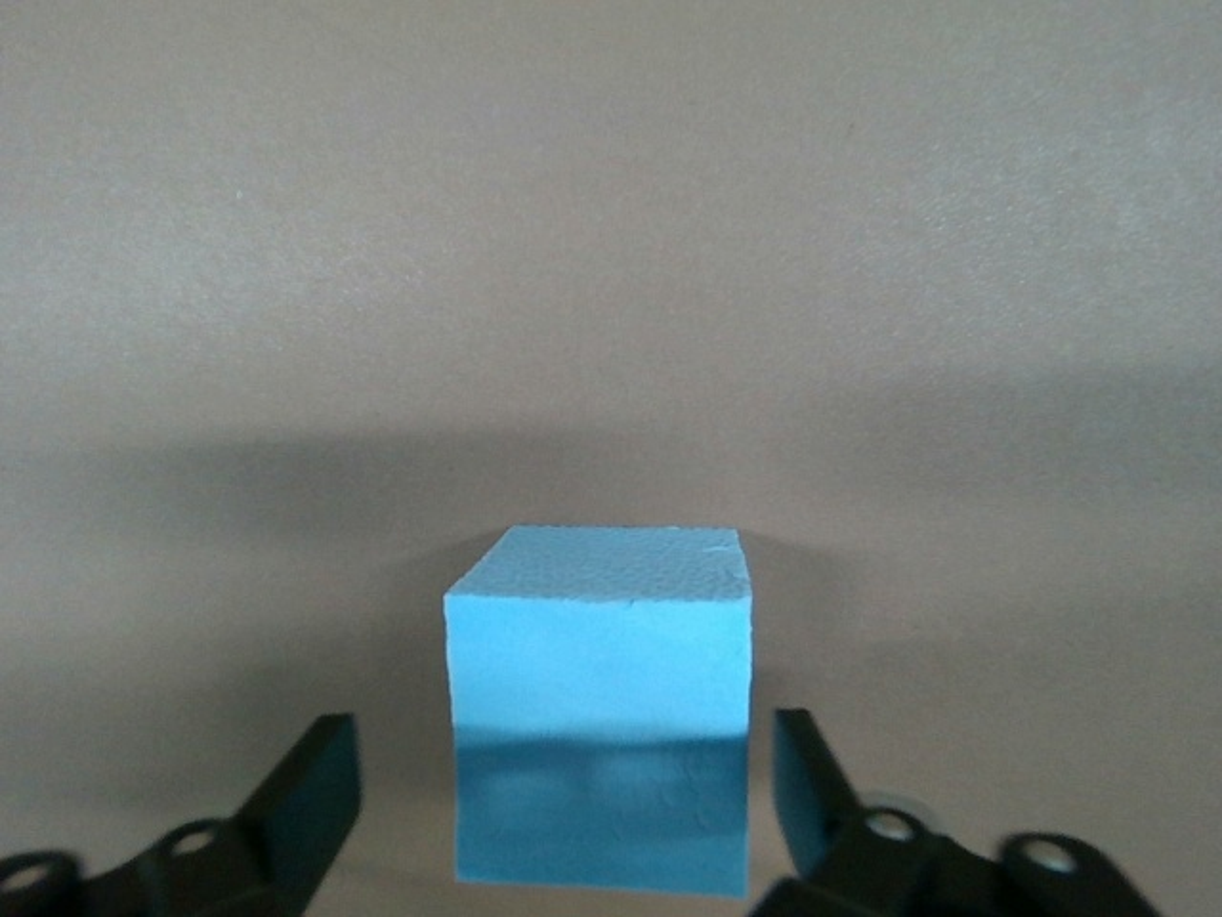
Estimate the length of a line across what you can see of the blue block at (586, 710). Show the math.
Actual span ≈ 5.3 cm
Edge pixels: (452, 709), (749, 713)
Apparent span = √((749 - 452)² + (713 - 709)²) = 297 px
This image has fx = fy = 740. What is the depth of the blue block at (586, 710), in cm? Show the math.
Distance = focal length · actual span / apparent span = 740 · 5.3 / 297 = 13.2 cm
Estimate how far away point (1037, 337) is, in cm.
17.3
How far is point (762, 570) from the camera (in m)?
0.19
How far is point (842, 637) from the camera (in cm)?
18.6
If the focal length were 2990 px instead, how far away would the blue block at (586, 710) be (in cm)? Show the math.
Distance = focal length · actual span / apparent span = 2990 · 5.3 / 297 = 53.4 cm
